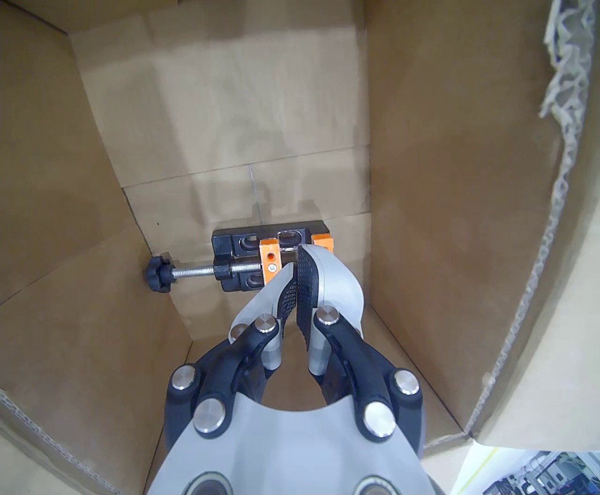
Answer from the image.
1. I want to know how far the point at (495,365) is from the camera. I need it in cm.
11.5 cm
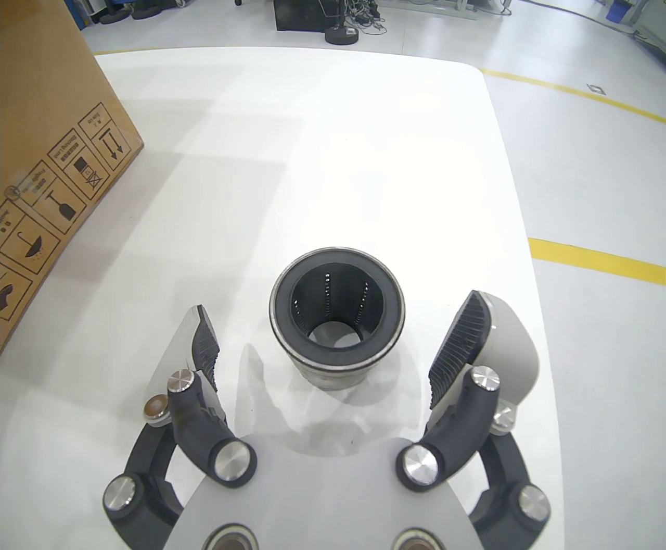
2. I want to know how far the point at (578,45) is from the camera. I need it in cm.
185.1 cm
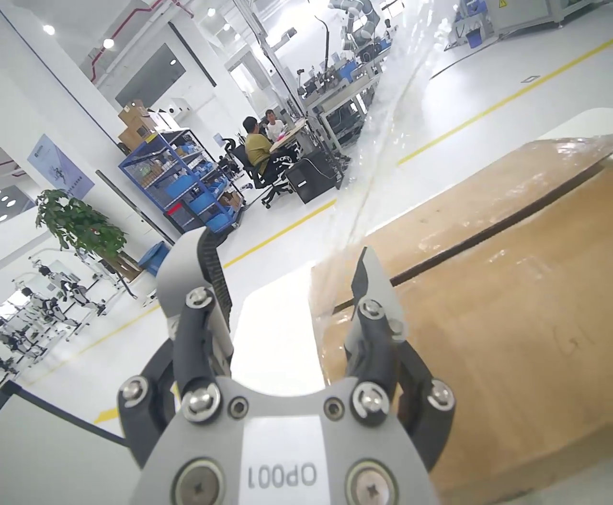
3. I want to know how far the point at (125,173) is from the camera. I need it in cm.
295.0 cm
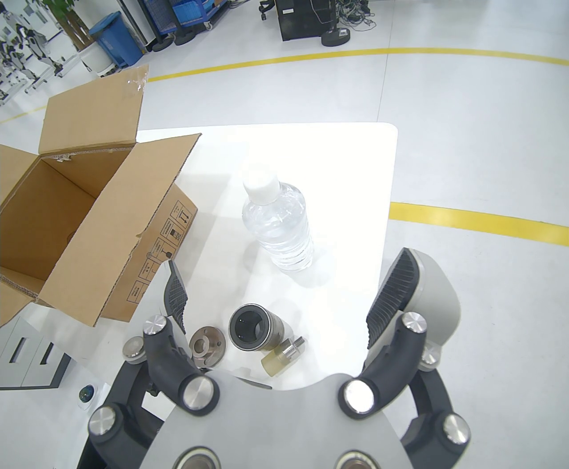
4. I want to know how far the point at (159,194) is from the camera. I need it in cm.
21.5 cm
